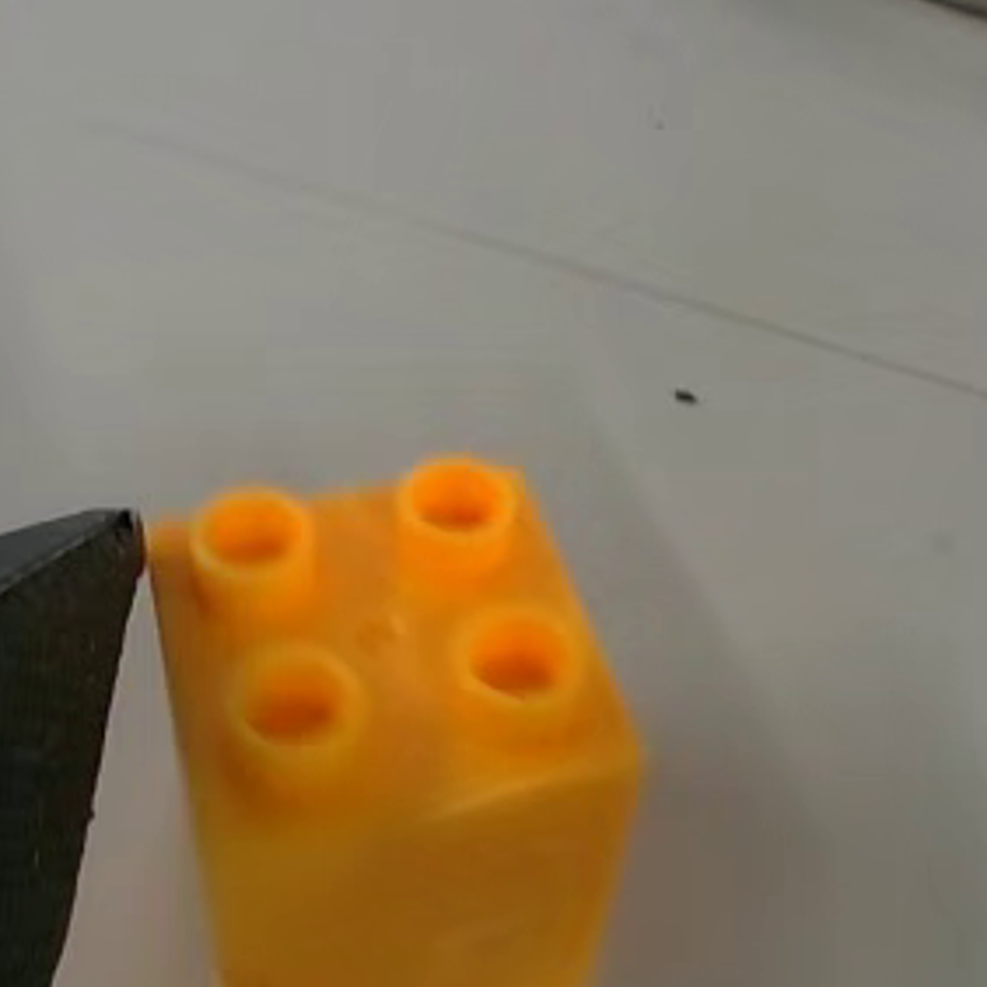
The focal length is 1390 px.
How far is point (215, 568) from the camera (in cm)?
10.7
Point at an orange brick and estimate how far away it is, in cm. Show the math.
Position in the image: (404, 778)
Opposite edges: (190, 803), (640, 732)
Size in the image = √((640 − 190)² + (803 − 732)²) = 456 px
True size ≈ 3.3 cm
Distance = focal length × true size / size in the image = 1390 × 3.3 / 456 = 10.1 cm
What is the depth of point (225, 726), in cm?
10.0
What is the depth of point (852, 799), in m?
0.135
